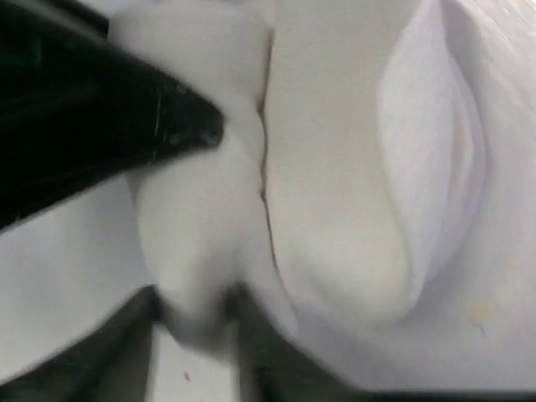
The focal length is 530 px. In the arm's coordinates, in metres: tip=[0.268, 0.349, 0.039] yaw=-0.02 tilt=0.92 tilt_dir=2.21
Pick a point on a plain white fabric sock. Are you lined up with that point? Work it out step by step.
Plain white fabric sock: pixel (377, 152)
Going straight down, the gripper lands at: (194, 301)
Offset right in the image ≈ 0.046 m
Offset up in the image ≈ 0.042 m
Image right, in the arm's axes = (cos(yaw), sin(yaw)) = (cos(-0.02), sin(-0.02)) = (1.000, -0.020)
Image up, in the arm's axes = (-sin(yaw), cos(yaw)) = (0.020, 1.000)
Move = offset right × image right + offset up × image up = 0.046 × (1.000, -0.020) + 0.042 × (0.020, 1.000) = (0.047, 0.041) m
Goal = tip + move = (0.268, 0.349) + (0.047, 0.041) = (0.315, 0.390) m
Distance to move = √(0.047² + 0.041²) = 0.062 m
Lined up (within 0.02 m)? 0.062 ≥ 0.02, so no
